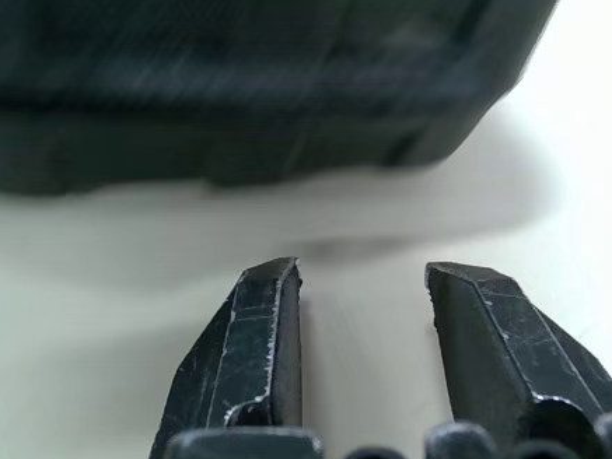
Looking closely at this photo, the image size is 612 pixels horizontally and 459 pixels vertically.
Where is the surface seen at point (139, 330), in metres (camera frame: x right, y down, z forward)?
(-0.029, 0.018, 0.097)

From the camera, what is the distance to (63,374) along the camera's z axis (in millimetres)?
91

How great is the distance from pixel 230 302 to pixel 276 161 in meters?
0.042

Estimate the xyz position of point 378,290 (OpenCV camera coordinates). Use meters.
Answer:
(0.015, 0.013, 0.115)

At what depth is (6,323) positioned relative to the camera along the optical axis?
0.313 feet

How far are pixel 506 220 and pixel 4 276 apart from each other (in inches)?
4.43

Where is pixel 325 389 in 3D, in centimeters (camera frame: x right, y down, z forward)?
(0.3, 2.8, 9.7)

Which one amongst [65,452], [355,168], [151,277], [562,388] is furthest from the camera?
[355,168]

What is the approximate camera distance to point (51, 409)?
87 mm

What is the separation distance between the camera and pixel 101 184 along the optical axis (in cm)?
11.8

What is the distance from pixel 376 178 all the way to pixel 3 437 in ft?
0.308

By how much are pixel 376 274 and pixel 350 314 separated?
0.48 inches

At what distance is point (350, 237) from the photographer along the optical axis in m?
0.123

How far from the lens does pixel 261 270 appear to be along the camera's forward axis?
0.100 metres

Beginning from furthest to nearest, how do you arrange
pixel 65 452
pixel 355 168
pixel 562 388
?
pixel 355 168
pixel 65 452
pixel 562 388

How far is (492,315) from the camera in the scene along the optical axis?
7.4 centimetres

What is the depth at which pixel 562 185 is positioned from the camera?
6.09 inches

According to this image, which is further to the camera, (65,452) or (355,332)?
(355,332)

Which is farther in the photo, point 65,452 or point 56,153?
point 56,153

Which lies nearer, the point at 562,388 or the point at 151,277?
the point at 562,388

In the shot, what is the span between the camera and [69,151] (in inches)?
4.24

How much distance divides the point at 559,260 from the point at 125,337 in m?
0.102
